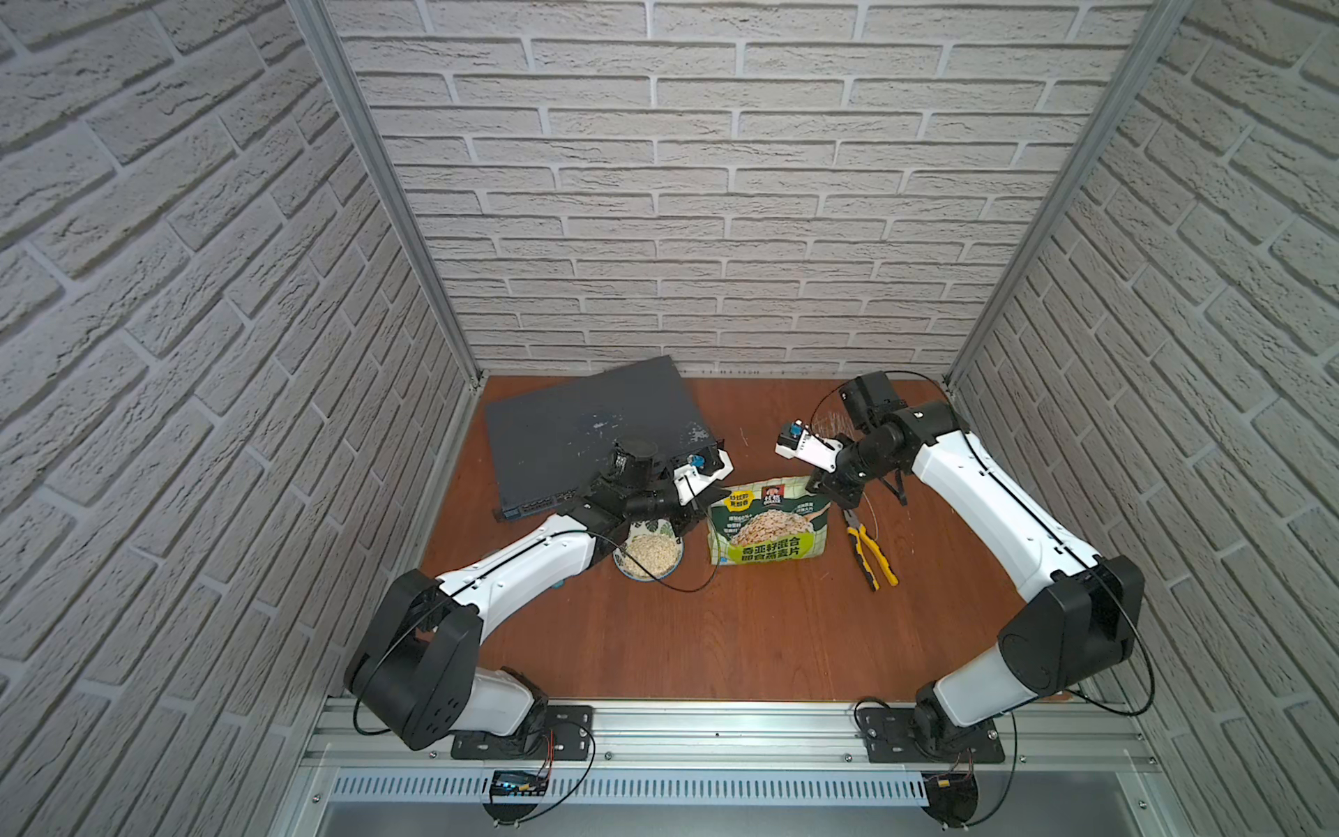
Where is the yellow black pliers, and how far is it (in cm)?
(858, 533), 95.4 cm
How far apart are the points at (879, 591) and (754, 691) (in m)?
0.28
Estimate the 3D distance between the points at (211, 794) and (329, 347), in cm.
57.8
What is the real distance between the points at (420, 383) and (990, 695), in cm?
108.6
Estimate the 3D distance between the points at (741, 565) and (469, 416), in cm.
71.9
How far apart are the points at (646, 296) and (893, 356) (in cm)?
61.1
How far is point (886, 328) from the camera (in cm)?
116.5
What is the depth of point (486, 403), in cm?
120.0
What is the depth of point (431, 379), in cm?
109.1
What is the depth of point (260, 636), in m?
0.65
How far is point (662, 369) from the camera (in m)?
1.22
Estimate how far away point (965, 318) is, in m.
1.14
